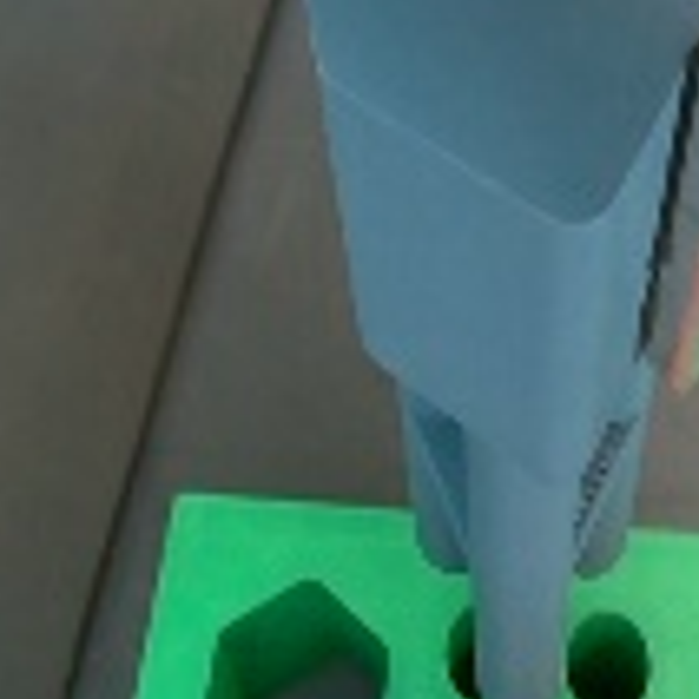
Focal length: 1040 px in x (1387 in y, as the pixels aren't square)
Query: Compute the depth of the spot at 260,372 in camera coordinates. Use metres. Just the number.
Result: 0.378
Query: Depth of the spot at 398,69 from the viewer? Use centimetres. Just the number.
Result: 12.2
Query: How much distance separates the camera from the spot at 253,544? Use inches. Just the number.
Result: 11.7
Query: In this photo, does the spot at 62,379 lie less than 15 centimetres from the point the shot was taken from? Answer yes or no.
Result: No.
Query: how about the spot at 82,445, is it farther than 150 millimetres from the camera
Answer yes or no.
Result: Yes.
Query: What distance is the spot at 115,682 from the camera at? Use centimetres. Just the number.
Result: 34.2
